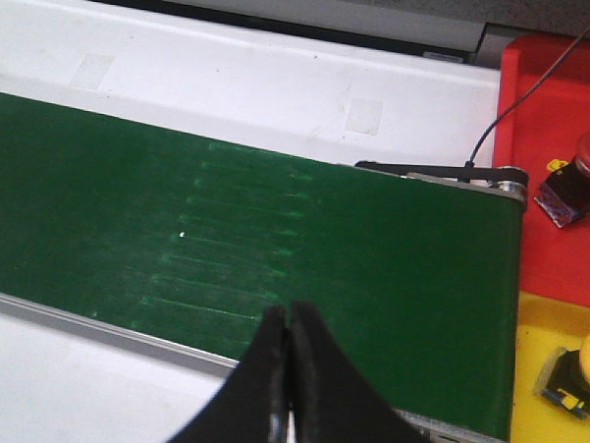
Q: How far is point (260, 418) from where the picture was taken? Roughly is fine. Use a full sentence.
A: Point (260, 418) has a depth from the camera of 7 centimeters.
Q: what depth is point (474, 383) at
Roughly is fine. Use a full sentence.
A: Looking through the camera, point (474, 383) is about 27 centimeters away.
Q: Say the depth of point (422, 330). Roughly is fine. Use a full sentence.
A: From the lens, point (422, 330) is about 28 centimeters away.
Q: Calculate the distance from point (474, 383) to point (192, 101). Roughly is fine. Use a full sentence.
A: distance from point (474, 383) to point (192, 101) is roughly 34 centimeters
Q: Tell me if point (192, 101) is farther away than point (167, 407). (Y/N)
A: Y.
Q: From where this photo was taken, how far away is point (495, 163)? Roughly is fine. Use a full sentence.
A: The z-distance from the camera to point (495, 163) is 38 centimeters.
